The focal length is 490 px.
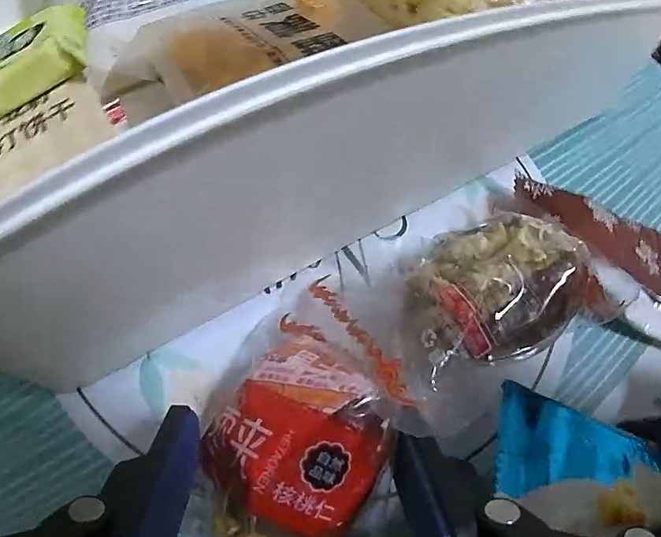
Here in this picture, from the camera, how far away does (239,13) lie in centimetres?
15.8

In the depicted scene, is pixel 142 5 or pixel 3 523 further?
pixel 142 5

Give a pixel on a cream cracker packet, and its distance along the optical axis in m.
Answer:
[25,155], 0.132 m

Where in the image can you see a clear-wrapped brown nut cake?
(495, 286)

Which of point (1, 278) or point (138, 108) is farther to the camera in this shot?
point (138, 108)

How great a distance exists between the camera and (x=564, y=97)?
15.9 centimetres

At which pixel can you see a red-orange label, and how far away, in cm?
(302, 471), 9.5 cm

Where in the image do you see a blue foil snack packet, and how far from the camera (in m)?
(566, 447), 0.103 m

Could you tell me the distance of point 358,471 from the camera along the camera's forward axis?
0.316ft

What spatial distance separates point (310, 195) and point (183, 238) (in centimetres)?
3.2

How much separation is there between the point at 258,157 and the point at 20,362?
0.074 m

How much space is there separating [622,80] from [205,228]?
0.671ft

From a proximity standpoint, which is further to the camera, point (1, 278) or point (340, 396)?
point (340, 396)

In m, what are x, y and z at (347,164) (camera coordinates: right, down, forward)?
(0.004, -0.024, 0.110)

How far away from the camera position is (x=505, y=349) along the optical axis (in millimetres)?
119

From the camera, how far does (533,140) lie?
0.180 m

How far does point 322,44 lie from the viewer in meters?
0.141

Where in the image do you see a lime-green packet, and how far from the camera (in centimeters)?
[7,72], 13.3 centimeters

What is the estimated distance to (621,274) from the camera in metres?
0.149

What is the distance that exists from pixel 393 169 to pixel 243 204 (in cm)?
4.8

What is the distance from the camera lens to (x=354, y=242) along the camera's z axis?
16.0 cm

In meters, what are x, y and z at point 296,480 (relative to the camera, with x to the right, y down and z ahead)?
(-0.007, 0.044, 0.094)
